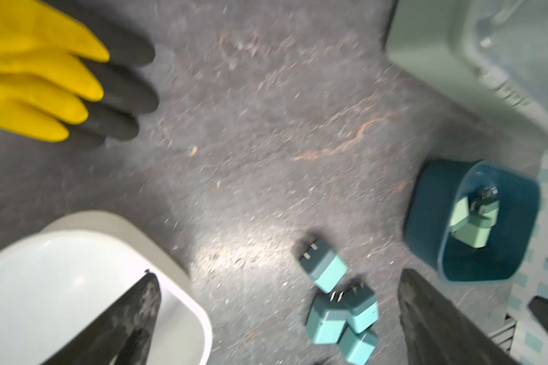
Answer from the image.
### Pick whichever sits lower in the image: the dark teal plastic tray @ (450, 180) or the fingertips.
The fingertips are lower in the image.

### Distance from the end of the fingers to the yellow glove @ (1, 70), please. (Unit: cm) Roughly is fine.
I'd put it at 21 cm.

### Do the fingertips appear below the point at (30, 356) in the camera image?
No.

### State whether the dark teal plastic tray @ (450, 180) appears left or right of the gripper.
Looks like right.

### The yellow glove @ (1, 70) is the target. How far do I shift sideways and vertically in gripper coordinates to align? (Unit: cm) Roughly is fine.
Aligning the claw with the yellow glove @ (1, 70) in gripper coordinates takes 17 cm left and 6 cm up.

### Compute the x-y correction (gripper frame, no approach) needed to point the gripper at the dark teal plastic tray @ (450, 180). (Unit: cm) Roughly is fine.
The gripper should go 23 cm right and 9 cm down.

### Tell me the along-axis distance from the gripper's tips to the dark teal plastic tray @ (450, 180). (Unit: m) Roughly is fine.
0.22 m.

